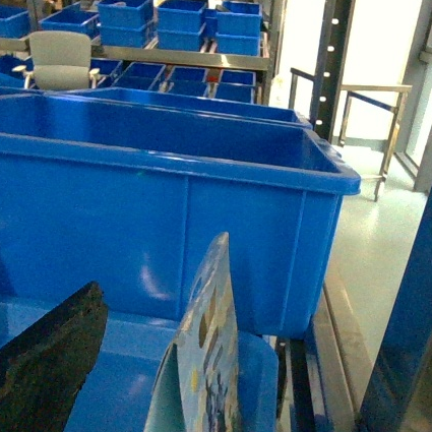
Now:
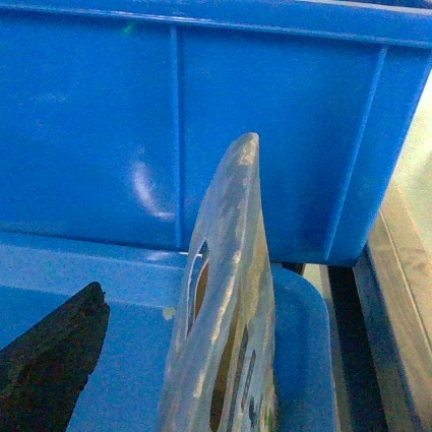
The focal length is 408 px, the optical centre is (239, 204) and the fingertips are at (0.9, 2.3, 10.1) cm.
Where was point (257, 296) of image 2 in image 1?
[225, 318]
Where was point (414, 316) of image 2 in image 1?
[339, 367]
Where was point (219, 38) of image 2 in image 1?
[212, 183]
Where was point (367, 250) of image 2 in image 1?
[312, 326]
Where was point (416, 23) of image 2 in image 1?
[321, 180]
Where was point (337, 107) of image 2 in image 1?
[282, 226]
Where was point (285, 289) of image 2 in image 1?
[248, 345]
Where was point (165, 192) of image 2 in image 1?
[171, 279]
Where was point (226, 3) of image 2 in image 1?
[217, 166]
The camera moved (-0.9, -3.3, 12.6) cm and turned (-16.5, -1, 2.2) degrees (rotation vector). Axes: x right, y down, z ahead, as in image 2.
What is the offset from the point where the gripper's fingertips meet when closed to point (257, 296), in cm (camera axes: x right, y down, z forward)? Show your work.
Match in image 1: (225, 318)
Lens distortion: small
With the camera's turn undone = (225, 318) rotated by (16.5, 1, -2.2) degrees = (235, 198)
Shift in y = 198 − 296 = -98 px
Pixels from centre = 198 − 204 = -6 px
Depth = (focal length × move down − pixels from centre × move ahead) / shift = (408 × (-3.3) − (-6) × 12.6) / (-98) = (-1346.4 − (-75.6)) / (-98) = -1270.8 / (-98) = 13.0 cm
Right of the camera = (x − centre x) × depth / focal length = (257 − 239) × 13.0 / 408 = 0.6 cm
Down from the camera = (y − centre y) × depth / focal length = (296 − 204) × 13.0 / 408 = 2.9 cm
Offset = (right, down, depth) − fingertips = (0.6, 2.9, 13.0) − (0.9, 2.3, 10.1) = (-0.3, 0.6, 2.9) cm
Between the fingers? no
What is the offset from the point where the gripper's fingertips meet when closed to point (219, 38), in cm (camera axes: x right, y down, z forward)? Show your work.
Match in image 1: (212, 183)
Lens distortion: small
With the camera's turn undone = (212, 183) rotated by (16.5, 1, -2.2) degrees = (215, 61)
Shift in y = 61 − 38 = 23 px
Pixels from centre = 61 − 204 = -143 px
Depth = (focal length × move down − pixels from centre × move ahead) / shift = (408 × (-3.3) − (-143) × 12.6) / 23 = (-1346.4 − (-1801.8)) / 23 = 455.4 / 23 = 19.8 cm
Right of the camera = (x − centre x) × depth / focal length = (219 − 239) × 19.8 / 408 = -1.0 cm
Down from the camera = (y − centre y) × depth / focal length = (38 − 204) × 19.8 / 408 = -8.1 cm
Offset = (right, down, depth) − fingertips = (-1.0, -8.1, 19.8) − (0.9, 2.3, 10.1) = (-1.9, -10.4, 9.7) cm
Between the fingers? no
